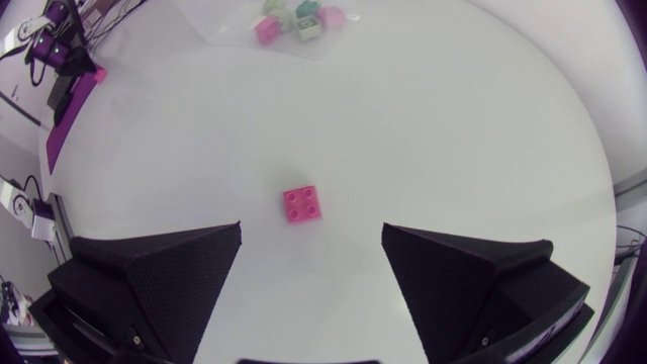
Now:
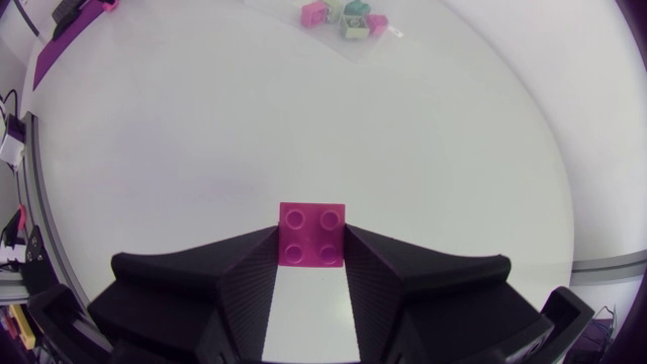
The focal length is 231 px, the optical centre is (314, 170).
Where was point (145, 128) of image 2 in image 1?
[152, 178]
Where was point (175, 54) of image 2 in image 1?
[161, 107]
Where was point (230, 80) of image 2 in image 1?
[211, 114]
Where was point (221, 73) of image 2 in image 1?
[202, 111]
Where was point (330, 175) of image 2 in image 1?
[317, 170]
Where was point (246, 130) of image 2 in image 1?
[233, 154]
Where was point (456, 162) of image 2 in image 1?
[448, 119]
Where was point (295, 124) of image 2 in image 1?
[275, 134]
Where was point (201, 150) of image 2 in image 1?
[201, 181]
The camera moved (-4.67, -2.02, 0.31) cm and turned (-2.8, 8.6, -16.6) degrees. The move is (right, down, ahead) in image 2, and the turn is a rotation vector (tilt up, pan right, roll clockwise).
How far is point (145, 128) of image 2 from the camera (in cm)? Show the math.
Match in image 1: (152, 178)
Lens distortion: too large to triangulate
Depth by eye ≈ 21.9 cm
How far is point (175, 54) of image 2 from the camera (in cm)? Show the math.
Match in image 1: (161, 107)
Lens distortion: too large to triangulate
Depth by eye ≈ 25.1 cm
